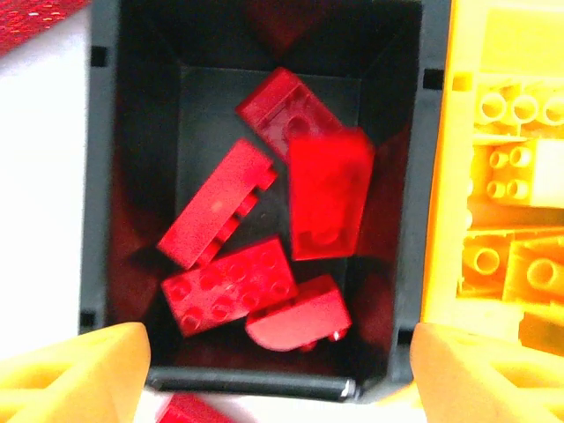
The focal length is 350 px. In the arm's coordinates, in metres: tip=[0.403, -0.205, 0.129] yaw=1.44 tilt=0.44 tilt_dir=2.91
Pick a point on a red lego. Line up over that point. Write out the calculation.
Red lego: pixel (224, 200)
Going straight down, the gripper lands at: (271, 279)
Gap right in the picture ≈ -0.021 m
Gap up in the picture ≈ 0.040 m
Picture right, in the arm's axes = (cos(yaw), sin(yaw)) = (cos(1.44), sin(1.44)) = (0.130, 0.991)
Picture up, in the arm's axes = (-sin(yaw), cos(yaw)) = (-0.991, 0.130)
Move = gap right × picture right + gap up × picture up = -0.021 × (0.130, 0.991) + 0.040 × (-0.991, 0.130) = (-0.042, -0.016) m
Goal = tip + move = (0.403, -0.205) + (-0.042, -0.016) = (0.361, -0.221) m
Distance to move = √((-0.042)² + (-0.016)²) = 0.045 m
Already lined up (within 0.02 m)? 0.045 ≥ 0.02, so no
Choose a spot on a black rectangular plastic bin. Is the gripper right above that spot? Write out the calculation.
Black rectangular plastic bin: pixel (174, 63)
Going straight down, the gripper lands at: (271, 279)
Gap right in the picture ≈ -0.048 m
Gap up in the picture ≈ 0.109 m
Picture right, in the arm's axes = (cos(yaw), sin(yaw)) = (cos(1.44), sin(1.44)) = (0.130, 0.991)
Picture up, in the arm's axes = (-sin(yaw), cos(yaw)) = (-0.991, 0.130)
Move = gap right × picture right + gap up × picture up = -0.048 × (0.130, 0.991) + 0.109 × (-0.991, 0.130) = (-0.114, -0.033) m
Goal = tip + move = (0.403, -0.205) + (-0.114, -0.033) = (0.289, -0.238) m
Distance to move = √((-0.114)² + (-0.033)²) = 0.119 m
Lined up (within 0.02 m)? 0.119 ≥ 0.02, so no
